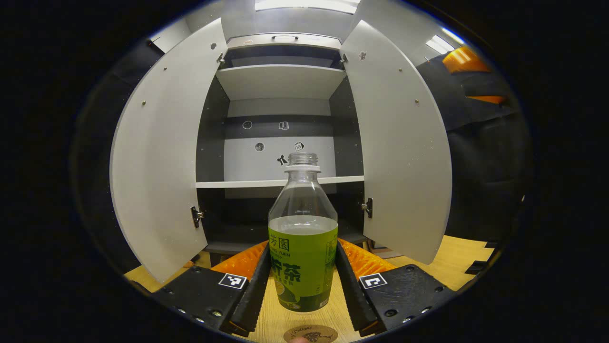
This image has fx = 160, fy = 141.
**Between the cabinet near (280,85) and the point at (323,248), what's closest to the camera?**
the point at (323,248)

**What's the depth to the point at (181,164)? Report lengths in centimeters. A rough figure will do.**
24 centimetres

**Measured from the camera, is the point at (310,237) farther than the point at (188,156)? True or false?**
false

**Estimate the real-world distance between the cabinet near (280,85) and the point at (267,182). Report lengths in centimeters. A rough figure will do.**
46 centimetres

**Judge whether the point at (267,182) lies more than 20 centimetres away from the camera. True or false?**
true

**If you measured from the camera, would the point at (283,206) or the point at (236,238) be closer?**
the point at (283,206)

